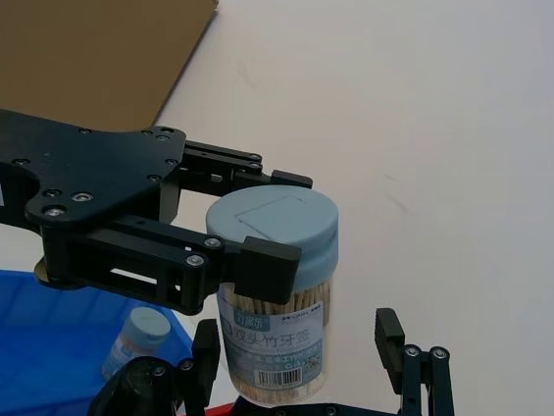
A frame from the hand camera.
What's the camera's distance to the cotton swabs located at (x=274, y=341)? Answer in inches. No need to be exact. About 6 in from the camera.
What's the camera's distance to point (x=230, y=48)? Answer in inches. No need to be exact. About 29 in from the camera.
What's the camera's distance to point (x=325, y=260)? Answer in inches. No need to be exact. About 5 in from the camera.
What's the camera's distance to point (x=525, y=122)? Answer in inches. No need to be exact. About 16 in from the camera.
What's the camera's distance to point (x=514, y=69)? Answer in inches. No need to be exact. About 16 in from the camera.
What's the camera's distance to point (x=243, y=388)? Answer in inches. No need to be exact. About 6 in from the camera.
